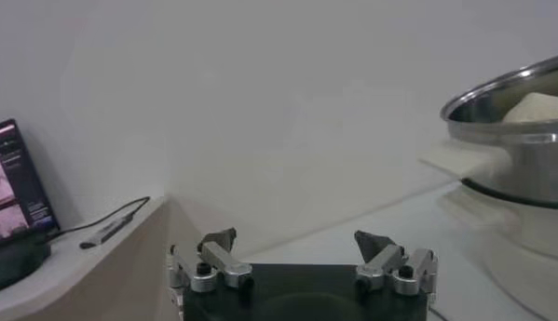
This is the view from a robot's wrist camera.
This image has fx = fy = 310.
Can you tell how far the surface at (474, 169) is from the camera?
(A) 8 cm
(B) 50 cm
(C) 14 cm
(D) 27 cm
(D)
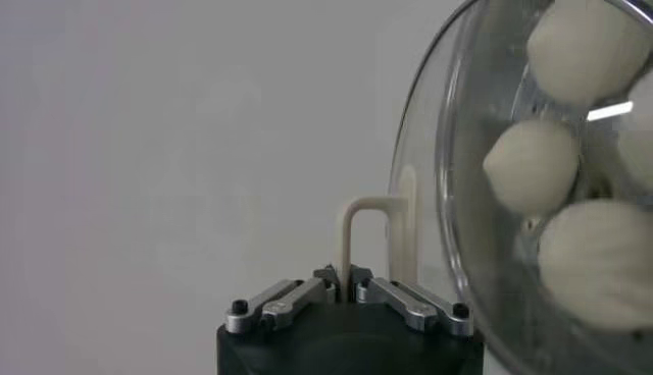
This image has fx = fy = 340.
Can you tell how far the baozi located at (531, 164) is from the camera?
(A) 24 cm
(B) 17 cm
(C) 36 cm
(A)
